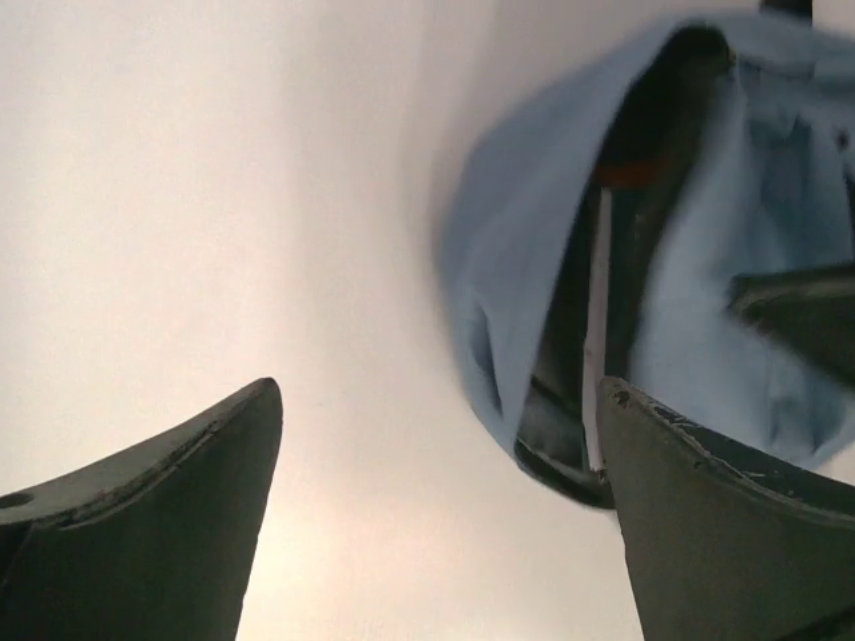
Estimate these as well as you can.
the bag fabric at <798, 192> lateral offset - 26.5 cm right.
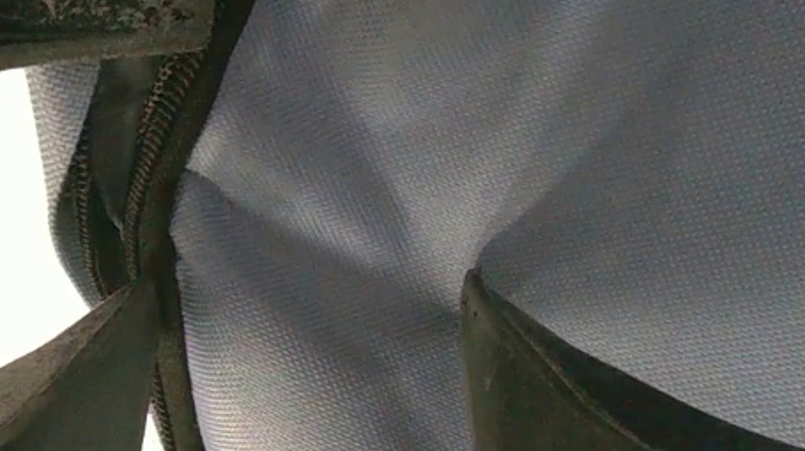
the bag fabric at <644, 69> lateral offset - 5.5 cm right.
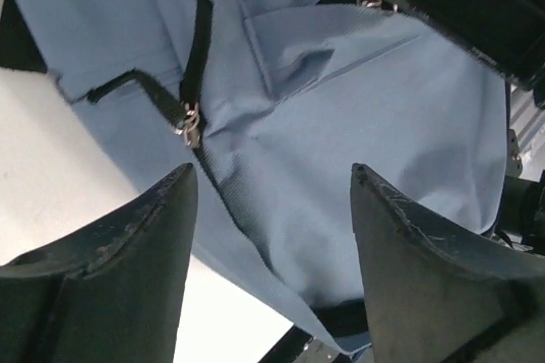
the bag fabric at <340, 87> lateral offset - 3.7 cm right.
